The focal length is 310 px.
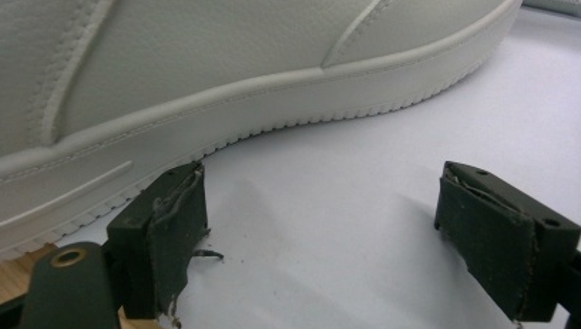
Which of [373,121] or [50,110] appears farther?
[373,121]

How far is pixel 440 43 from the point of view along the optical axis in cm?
11.6

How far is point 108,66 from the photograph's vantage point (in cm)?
7.7

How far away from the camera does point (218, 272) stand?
3.50 inches

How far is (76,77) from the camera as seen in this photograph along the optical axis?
0.08 m

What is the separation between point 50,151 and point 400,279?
106mm

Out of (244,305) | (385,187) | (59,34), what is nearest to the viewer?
(59,34)

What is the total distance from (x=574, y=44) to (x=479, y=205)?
162 mm

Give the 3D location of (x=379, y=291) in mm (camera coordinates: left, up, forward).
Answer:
(-26, -37, 90)

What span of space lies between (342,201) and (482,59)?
0.10 m

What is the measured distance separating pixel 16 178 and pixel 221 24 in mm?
69

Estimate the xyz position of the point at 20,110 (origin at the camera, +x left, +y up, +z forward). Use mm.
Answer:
(65, 13, 75)

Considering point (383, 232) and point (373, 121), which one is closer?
point (383, 232)

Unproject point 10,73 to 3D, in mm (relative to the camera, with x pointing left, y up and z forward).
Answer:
(62, 20, 69)

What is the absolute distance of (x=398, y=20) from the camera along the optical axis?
10.1 cm

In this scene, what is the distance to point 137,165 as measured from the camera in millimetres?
103

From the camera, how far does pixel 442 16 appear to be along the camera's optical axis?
0.354 ft

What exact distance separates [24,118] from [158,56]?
36 millimetres

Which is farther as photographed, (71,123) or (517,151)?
(517,151)

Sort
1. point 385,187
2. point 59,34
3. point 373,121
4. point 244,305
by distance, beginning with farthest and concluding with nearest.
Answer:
point 373,121 → point 385,187 → point 244,305 → point 59,34

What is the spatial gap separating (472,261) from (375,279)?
0.091 feet

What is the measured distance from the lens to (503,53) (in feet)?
0.53

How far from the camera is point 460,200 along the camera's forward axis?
0.255 feet
